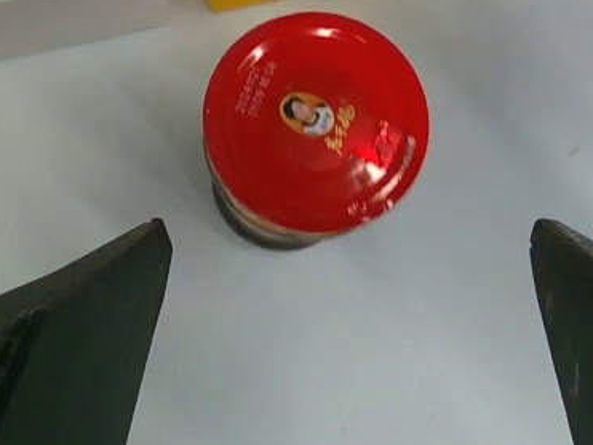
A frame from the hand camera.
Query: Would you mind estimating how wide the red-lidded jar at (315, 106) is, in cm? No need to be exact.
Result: 6 centimeters
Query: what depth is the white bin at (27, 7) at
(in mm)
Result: 251 millimeters
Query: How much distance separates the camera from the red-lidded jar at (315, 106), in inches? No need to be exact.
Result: 7 inches
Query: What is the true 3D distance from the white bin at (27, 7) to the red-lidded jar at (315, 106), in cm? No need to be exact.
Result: 15 centimeters
